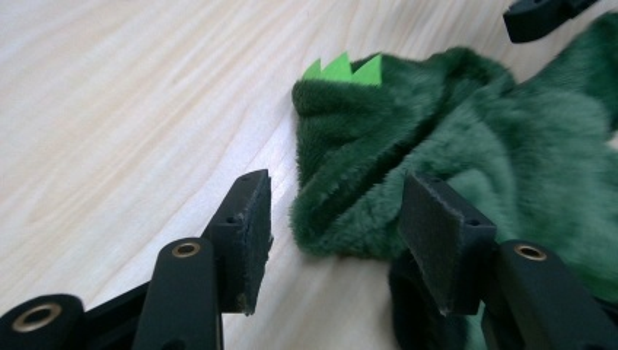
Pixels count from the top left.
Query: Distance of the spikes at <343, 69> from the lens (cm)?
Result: Looks like 16.1 cm.
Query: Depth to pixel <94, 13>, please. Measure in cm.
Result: Approximately 21.3 cm.
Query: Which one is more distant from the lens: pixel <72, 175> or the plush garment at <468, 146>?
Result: The farther one is pixel <72, 175>.
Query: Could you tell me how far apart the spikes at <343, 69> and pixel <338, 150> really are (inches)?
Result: Just about 1.7 in.
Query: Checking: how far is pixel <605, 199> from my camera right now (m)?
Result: Looks like 0.132 m.
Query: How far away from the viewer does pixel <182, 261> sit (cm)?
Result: Roughly 6.5 cm from the viewpoint.
